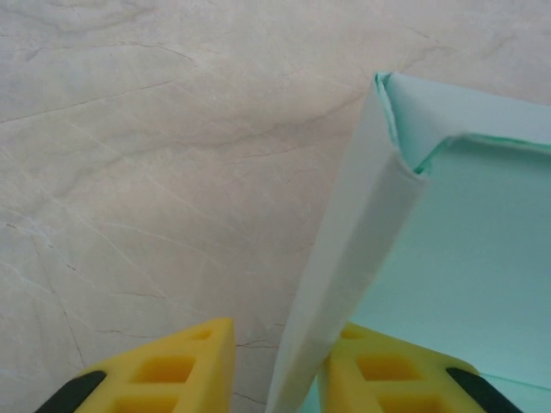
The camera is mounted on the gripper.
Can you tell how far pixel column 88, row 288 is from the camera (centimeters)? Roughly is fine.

Estimated at 15cm.

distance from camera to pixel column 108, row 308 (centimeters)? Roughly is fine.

The camera is 15cm from pixel column 108, row 308.

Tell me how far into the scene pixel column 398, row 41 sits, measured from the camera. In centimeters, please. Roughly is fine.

Somewhere near 23cm.

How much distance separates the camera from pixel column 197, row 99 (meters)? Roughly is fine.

Its depth is about 0.20m.

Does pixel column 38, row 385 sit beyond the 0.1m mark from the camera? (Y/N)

Y

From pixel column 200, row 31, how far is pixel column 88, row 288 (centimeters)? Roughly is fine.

Estimated: 17cm.

